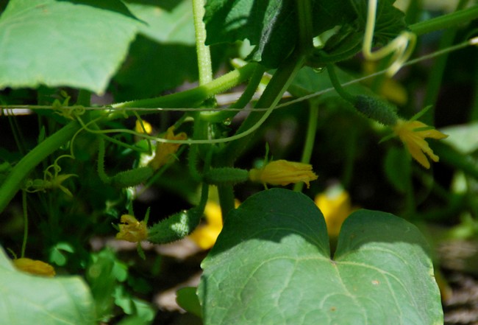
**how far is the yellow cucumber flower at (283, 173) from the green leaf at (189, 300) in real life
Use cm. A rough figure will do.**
approx. 10 cm

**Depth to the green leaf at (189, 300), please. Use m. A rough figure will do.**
approx. 0.60 m

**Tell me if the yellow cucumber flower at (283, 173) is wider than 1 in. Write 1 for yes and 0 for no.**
0

